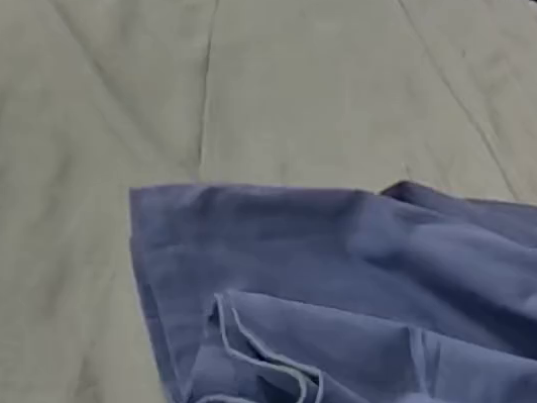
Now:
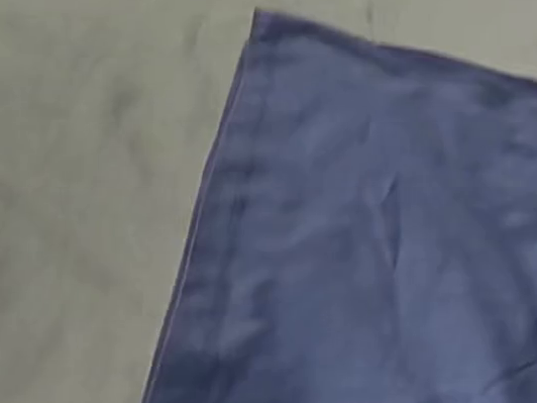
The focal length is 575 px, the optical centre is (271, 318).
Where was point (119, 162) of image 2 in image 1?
out of view
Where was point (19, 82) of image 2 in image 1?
out of view
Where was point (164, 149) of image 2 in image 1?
out of view
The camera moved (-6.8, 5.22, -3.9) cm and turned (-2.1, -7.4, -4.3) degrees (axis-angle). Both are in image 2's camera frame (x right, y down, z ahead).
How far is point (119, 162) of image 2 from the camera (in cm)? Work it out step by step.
In image 1: out of view, so can't triangulate
Estimated depth: about 29.5 cm
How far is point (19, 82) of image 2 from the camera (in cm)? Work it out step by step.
In image 1: out of view, so can't triangulate
Estimated depth: about 34.1 cm
